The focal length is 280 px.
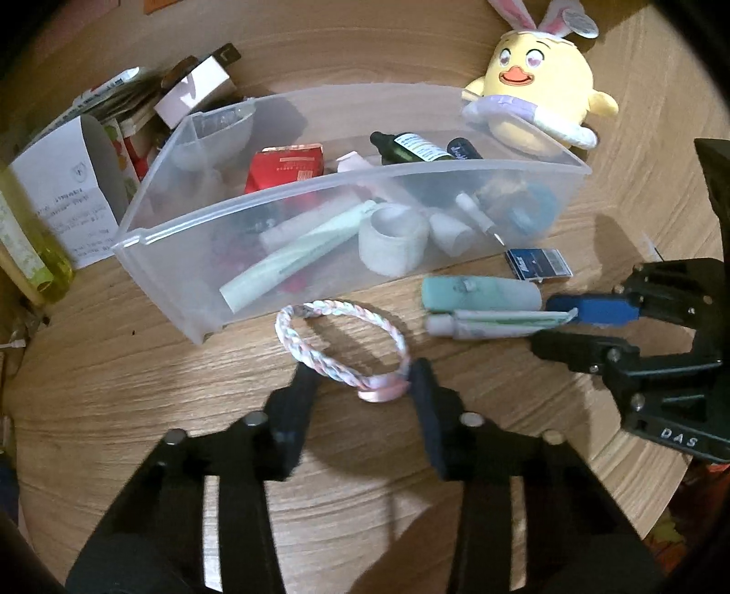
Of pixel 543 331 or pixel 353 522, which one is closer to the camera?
pixel 353 522

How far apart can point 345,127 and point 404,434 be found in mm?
238

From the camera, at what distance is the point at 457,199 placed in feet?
0.394

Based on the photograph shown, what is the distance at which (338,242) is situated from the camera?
120 millimetres

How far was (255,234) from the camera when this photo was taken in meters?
0.099

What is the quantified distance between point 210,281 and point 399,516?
12.9 cm

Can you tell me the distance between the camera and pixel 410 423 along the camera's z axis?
0.115m

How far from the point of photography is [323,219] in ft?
0.345

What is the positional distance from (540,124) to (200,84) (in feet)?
1.075

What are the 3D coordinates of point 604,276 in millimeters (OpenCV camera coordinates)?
(199, -16, 170)

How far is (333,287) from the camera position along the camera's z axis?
5.82 inches

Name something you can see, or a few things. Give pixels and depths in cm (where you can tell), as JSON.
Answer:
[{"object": "yellow chick plush", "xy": [542, 92], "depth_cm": 19.5}, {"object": "clear plastic bin", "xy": [346, 176]}, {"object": "pink-and-white braided band", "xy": [337, 311]}, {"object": "yellow-green bottle", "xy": [27, 246]}, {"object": "mint bottle", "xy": [479, 292], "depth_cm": 14.2}, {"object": "thin white-and-green tube", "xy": [493, 322], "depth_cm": 13.2}]

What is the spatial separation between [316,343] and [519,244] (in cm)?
15.4

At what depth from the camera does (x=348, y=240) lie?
4.78 inches

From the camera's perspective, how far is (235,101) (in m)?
0.217

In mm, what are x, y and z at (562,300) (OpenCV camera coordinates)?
(114, 3, 134)

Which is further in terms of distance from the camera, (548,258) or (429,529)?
(548,258)

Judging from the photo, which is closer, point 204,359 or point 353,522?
point 353,522
